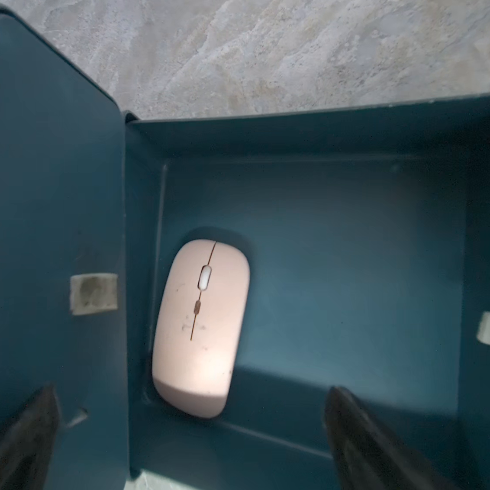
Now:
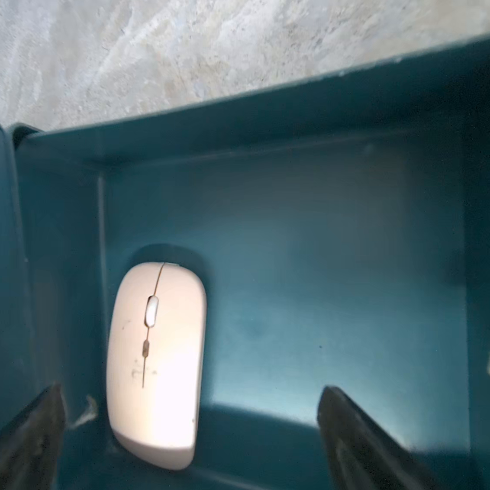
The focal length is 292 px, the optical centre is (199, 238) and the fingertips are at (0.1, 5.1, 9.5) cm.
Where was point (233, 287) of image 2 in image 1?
[271, 268]
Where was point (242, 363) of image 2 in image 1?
[273, 332]
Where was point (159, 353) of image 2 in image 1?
[208, 312]
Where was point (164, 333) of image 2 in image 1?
[214, 296]
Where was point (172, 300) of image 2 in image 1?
[223, 271]
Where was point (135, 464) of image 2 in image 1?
[167, 412]
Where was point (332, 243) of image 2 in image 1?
[357, 240]
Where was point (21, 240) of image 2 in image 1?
[121, 201]
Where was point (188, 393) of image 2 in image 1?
[227, 350]
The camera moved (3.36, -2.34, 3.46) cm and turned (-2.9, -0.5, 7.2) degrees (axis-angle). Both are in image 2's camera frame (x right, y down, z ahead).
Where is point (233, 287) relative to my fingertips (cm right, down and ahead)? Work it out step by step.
Match in image 1: (271, 268)
Lens distortion: small
Corrected for the turn = (271, 268) rotated by (2.9, 0.5, -7.2) degrees = (276, 244)
Disparity in x = 276 − 233 = 43 px
Pixels from centre = 276 − 199 = 77 px
Depth = (focal length × move right − pixels from centre × move ahead) / disparity = (292 × 3.36 − 77 × 3.46) / 43 = (981.12 − 266.42) / 43 = 714.7 / 43 = 16.6 cm
Right of the camera ≈ 2.0 cm
Down from the camera ≈ 2.6 cm
From the fingertips = (right, down, depth) − fingertips = (2.0, 2.6, 16.6) − (0.1, 5.1, 9.5) = (1.9, -2.5, 7.1) cm
Between the fingers? no
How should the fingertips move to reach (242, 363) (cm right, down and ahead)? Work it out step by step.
Match in image 1: (273, 332)
Lens distortion: small
Corrected for the turn = (273, 332) rotated by (2.9, 0.5, -7.2) degrees = (285, 306)
Disparity in y = 306 − 363 = -57 px
Pixels from centre = 306 − 238 = 68 px
Depth = (focal length × move down − pixels from centre × move ahead) / disparity = (292 × (-2.34) − 68 × 3.46) / (-57) = (-683.28 − 235.28) / (-57) = -918.56 / (-57) = 16.1 cm
Right of the camera ≈ 2.4 cm
Down from the camera ≈ 6.5 cm
From the fingertips = (right, down, depth) − fingertips = (2.4, 6.5, 16.1) − (0.1, 5.1, 9.5) = (2.3, 1.4, 6.6) cm
Between the fingers? no
